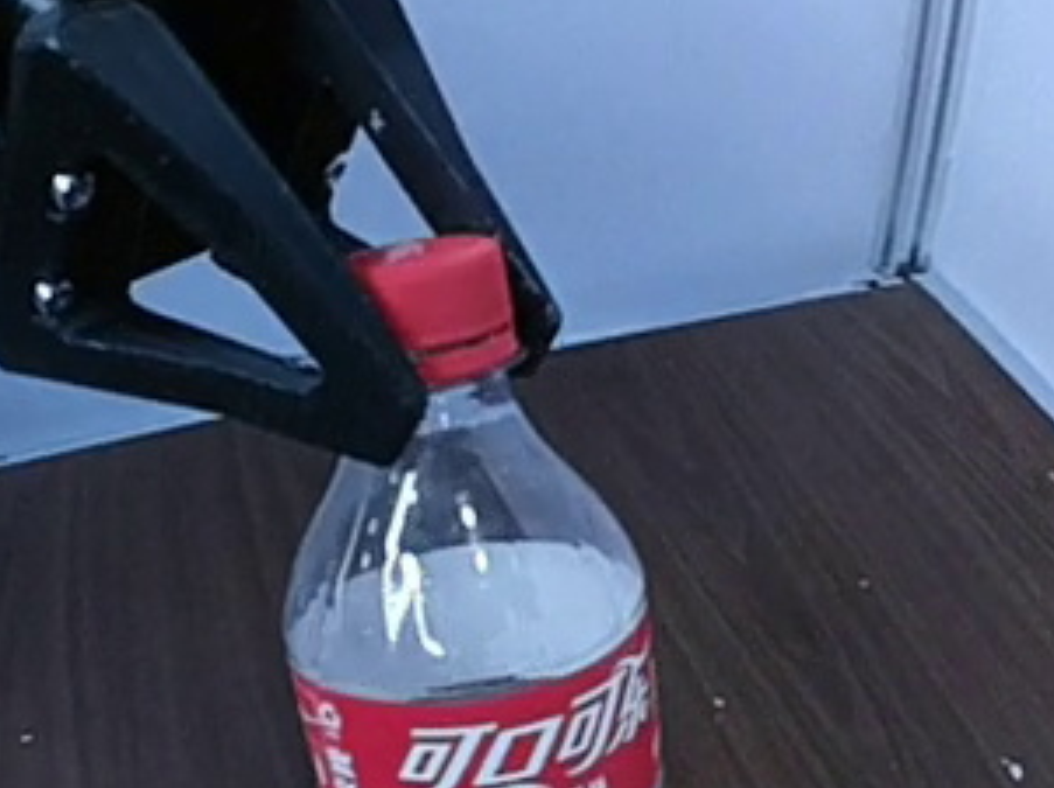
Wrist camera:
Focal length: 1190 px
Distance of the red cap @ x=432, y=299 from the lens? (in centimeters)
16.9 cm, roughly.

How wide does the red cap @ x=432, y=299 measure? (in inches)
Somewhere near 0.7 in.

